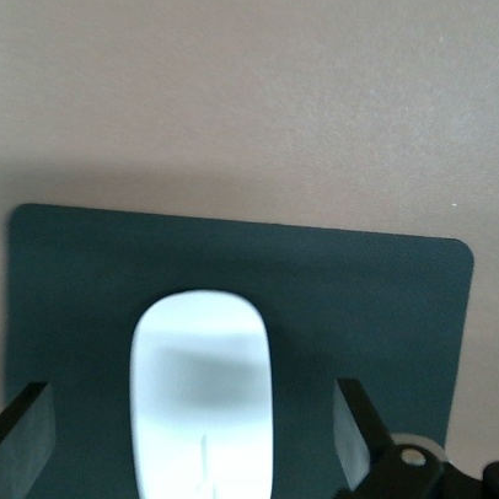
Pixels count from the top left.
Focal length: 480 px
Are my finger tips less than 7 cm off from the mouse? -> yes
